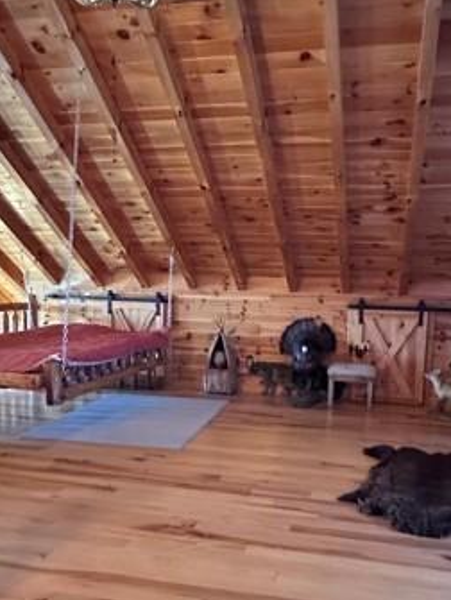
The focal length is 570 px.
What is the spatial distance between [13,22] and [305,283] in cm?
380

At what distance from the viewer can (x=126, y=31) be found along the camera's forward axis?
440cm

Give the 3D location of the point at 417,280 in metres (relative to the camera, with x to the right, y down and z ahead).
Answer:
(2.14, -0.19, 6.28)

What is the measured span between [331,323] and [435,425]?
5.81ft

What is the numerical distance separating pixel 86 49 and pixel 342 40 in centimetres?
187

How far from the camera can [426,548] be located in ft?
9.18

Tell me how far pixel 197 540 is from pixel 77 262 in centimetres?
496

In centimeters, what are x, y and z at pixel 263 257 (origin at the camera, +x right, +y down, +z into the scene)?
(45, -45, 651)

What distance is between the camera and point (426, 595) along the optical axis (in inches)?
92.4

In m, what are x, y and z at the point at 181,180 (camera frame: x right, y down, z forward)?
(-0.40, -1.11, 5.63)

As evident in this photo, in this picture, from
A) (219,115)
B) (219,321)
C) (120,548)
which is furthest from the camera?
(219,321)

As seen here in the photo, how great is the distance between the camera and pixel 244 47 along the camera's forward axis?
4111mm

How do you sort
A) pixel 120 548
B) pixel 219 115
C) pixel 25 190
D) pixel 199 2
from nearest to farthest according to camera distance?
pixel 120 548 < pixel 199 2 < pixel 219 115 < pixel 25 190

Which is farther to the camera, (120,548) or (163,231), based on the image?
(163,231)

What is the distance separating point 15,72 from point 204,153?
159 cm

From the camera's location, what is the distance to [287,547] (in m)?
2.81

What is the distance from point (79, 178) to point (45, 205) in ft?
1.80

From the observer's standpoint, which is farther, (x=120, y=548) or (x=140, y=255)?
(x=140, y=255)

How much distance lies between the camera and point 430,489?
350cm

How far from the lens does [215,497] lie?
3.48 metres

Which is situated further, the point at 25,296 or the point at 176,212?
the point at 25,296

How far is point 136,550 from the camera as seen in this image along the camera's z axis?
2762 mm

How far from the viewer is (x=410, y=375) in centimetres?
643
